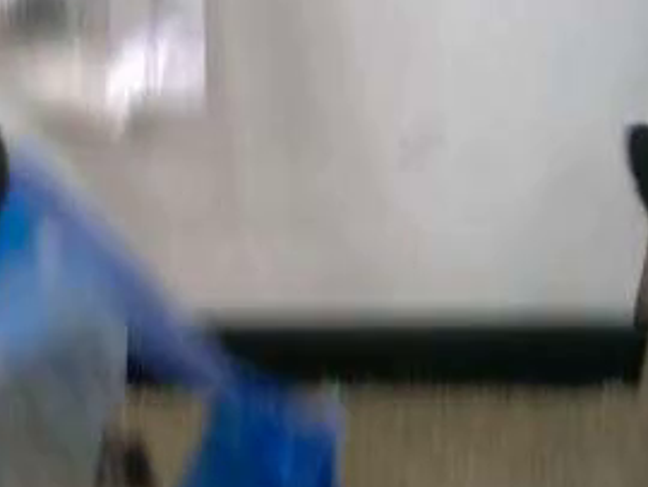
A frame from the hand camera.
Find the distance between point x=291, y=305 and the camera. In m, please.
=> 0.572 meters
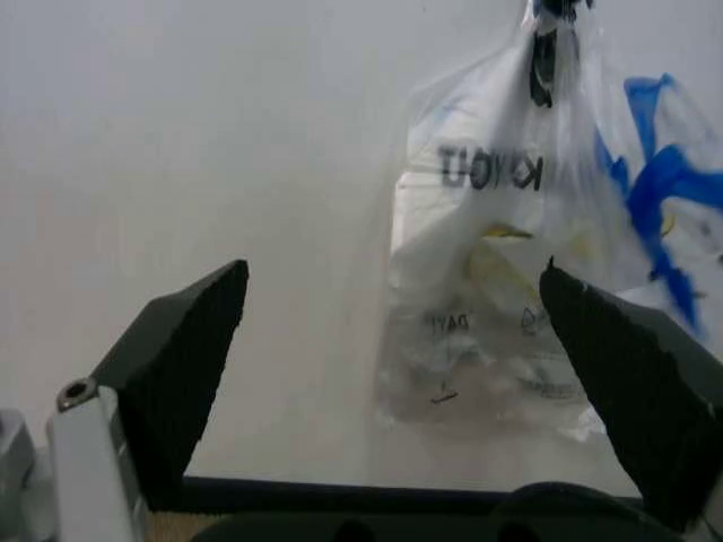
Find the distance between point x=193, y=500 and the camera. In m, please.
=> 0.534 meters
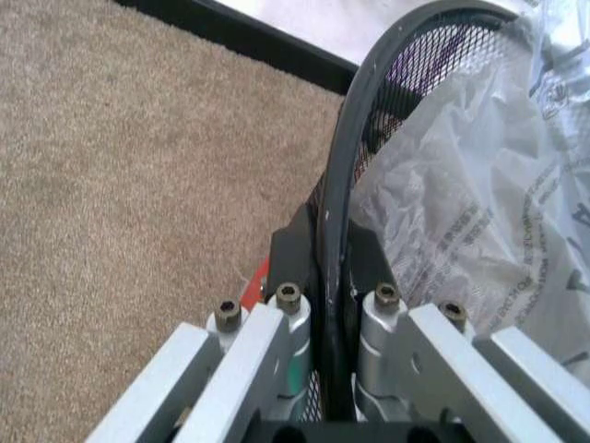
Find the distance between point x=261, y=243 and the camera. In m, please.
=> 0.390 meters
